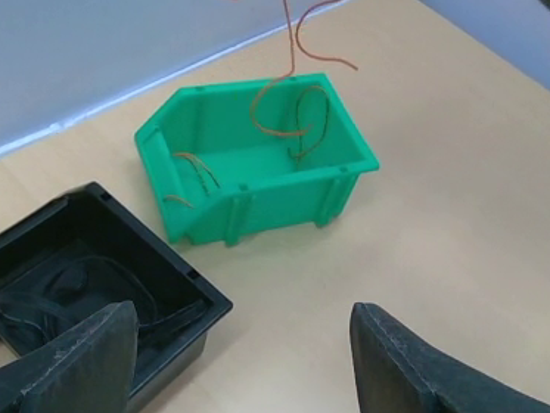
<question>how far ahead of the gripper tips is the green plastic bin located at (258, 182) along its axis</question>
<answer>24.2 centimeters.</answer>
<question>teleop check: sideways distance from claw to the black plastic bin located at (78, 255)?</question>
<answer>14.4 centimeters to the left.</answer>
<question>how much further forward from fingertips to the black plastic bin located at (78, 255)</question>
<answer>20.8 centimeters.</answer>
